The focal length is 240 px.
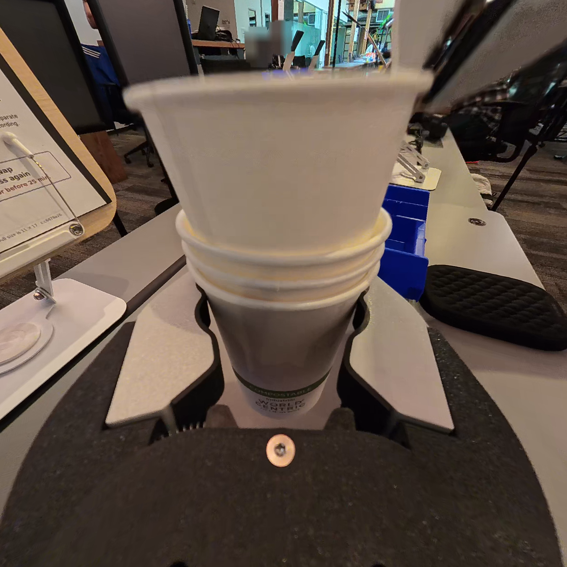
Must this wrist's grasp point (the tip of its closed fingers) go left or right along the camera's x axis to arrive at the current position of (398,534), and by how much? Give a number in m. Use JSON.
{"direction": "right", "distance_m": 0.020}

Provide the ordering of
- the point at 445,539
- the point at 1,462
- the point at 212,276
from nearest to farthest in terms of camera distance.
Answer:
the point at 445,539 → the point at 212,276 → the point at 1,462

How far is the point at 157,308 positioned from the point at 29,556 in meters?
0.065

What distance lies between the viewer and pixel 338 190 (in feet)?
0.195

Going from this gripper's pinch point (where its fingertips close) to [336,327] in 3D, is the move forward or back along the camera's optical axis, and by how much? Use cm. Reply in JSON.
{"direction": "back", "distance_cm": 4.5}

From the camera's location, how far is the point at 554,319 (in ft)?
1.037

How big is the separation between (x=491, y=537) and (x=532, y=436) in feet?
1.002

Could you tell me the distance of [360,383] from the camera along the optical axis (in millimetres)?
68

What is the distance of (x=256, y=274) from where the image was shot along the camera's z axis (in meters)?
0.074

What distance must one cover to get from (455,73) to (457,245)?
51.3 cm

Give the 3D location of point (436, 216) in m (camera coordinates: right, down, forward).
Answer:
(0.364, -0.159, 0.564)

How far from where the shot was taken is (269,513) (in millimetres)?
41

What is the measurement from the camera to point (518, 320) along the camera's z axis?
314mm

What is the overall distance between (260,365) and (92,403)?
0.062 meters

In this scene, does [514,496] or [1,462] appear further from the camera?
[1,462]

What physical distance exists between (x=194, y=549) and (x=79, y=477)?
2.9 cm

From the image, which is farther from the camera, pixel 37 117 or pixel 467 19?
pixel 37 117

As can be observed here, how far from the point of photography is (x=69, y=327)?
0.321 metres

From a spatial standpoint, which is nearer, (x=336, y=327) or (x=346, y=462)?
(x=346, y=462)

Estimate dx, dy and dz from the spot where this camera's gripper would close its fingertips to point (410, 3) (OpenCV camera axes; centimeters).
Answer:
(3.1, -5.9, -8.7)

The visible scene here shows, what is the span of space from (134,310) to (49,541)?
0.362 meters

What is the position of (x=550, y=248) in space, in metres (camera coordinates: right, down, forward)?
(1.858, -0.243, 1.654)

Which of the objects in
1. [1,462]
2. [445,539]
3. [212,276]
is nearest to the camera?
[445,539]

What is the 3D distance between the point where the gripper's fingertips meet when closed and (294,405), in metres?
0.078

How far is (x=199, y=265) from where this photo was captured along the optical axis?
0.082 meters

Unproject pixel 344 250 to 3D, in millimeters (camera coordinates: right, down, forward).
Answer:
(18, -10, 72)

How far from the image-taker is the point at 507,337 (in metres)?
0.309
